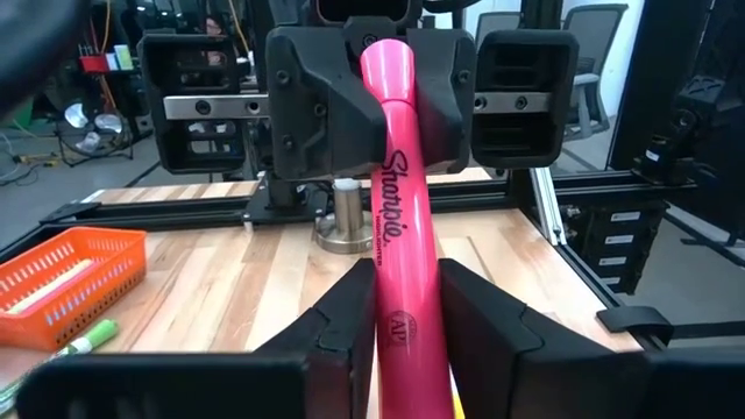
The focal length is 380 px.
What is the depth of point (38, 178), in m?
3.325
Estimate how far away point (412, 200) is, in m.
0.105
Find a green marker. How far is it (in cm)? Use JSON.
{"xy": [105, 331], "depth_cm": 36.7}
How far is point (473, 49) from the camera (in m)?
0.151
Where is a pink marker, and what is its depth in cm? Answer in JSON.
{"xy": [414, 374], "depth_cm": 8.6}
